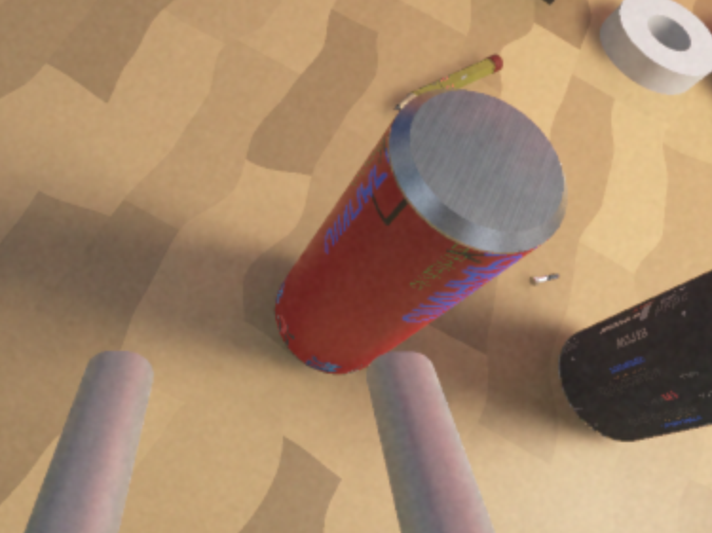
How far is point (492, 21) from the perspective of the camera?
41.6 cm

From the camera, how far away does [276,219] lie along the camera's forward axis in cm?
29.9

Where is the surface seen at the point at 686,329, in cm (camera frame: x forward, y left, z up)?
(25.3, -11.8, -2.2)

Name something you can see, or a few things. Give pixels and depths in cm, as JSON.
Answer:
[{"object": "can", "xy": [420, 228], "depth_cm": 16.8}, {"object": "bolt", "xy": [542, 279], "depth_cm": 33.6}, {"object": "pencil", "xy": [458, 78], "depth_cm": 36.8}]

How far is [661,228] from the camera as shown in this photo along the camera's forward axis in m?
0.387

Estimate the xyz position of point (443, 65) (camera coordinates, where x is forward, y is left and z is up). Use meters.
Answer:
(0.383, -0.051, 0.121)

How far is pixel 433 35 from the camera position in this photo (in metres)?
0.392

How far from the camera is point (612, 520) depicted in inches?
11.79

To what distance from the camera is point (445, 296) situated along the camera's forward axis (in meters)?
0.195

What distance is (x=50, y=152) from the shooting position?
0.270 metres

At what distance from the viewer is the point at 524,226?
169mm
